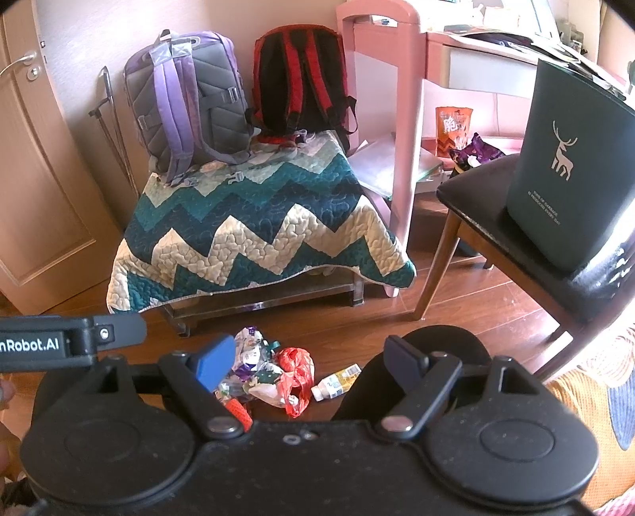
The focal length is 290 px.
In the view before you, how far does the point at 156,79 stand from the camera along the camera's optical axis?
0.522 metres

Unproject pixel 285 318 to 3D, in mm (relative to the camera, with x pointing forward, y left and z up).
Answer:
(892, 80, -151)

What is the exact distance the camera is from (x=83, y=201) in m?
0.832

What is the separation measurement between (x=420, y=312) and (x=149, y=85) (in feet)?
3.145

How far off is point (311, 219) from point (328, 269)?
24.6 centimetres

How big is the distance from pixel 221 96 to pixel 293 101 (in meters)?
0.209

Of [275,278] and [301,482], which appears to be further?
[275,278]

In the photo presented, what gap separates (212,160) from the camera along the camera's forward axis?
79.7 centimetres

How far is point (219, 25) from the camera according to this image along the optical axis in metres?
0.617

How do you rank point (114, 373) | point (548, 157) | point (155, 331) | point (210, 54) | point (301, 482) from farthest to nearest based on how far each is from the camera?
point (155, 331) → point (210, 54) → point (548, 157) → point (114, 373) → point (301, 482)

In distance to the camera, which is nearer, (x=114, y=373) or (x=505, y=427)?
(x=505, y=427)

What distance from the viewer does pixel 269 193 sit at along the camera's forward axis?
2.199ft

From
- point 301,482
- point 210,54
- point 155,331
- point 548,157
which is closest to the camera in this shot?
point 301,482

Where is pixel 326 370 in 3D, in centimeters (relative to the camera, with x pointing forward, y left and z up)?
(76.6, -3.9, -27.4)

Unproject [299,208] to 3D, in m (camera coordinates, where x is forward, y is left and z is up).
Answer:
(0.616, 0.025, 0.128)

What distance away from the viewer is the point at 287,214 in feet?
1.996

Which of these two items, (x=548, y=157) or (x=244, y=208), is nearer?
(x=548, y=157)

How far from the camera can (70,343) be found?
0.250 feet

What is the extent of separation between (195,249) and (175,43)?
51.7cm

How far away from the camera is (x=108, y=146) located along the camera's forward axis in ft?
2.533

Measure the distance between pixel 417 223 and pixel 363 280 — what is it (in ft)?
1.521

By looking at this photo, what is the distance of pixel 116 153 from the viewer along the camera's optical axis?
2.585 ft

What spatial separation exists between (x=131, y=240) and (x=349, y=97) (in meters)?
0.716
